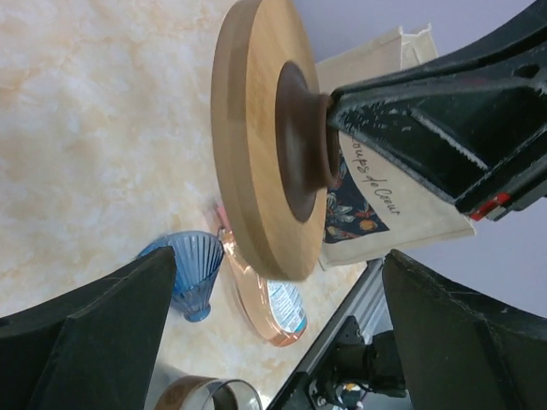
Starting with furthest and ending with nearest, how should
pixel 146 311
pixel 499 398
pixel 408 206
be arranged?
1. pixel 408 206
2. pixel 146 311
3. pixel 499 398

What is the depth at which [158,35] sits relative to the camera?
47.4 cm

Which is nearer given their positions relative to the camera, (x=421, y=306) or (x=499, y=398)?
(x=499, y=398)

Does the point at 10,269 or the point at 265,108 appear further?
the point at 10,269

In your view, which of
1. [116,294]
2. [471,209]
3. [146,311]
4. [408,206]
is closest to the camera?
[116,294]

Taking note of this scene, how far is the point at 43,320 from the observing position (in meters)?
0.076

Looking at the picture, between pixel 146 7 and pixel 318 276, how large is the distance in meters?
0.485

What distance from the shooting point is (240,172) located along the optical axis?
105 mm

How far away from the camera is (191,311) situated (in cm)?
39.6

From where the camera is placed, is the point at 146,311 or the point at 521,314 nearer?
the point at 521,314

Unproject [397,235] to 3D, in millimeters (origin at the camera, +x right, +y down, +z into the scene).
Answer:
(187, 47, 553)

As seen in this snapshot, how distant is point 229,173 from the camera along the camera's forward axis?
0.106 meters

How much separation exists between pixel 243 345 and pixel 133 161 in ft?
0.878

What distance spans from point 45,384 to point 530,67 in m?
0.191

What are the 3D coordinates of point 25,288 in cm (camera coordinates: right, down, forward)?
(-20.5, 6.9, 29.9)

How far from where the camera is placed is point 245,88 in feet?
0.339

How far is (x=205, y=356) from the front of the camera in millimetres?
425

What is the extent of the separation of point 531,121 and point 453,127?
0.103ft

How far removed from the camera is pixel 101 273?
1.153ft

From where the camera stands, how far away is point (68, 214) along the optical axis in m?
0.339

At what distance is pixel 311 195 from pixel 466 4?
655 millimetres

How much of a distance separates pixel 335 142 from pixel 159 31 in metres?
0.411

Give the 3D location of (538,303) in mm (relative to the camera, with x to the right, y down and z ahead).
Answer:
(507, 189, 690)
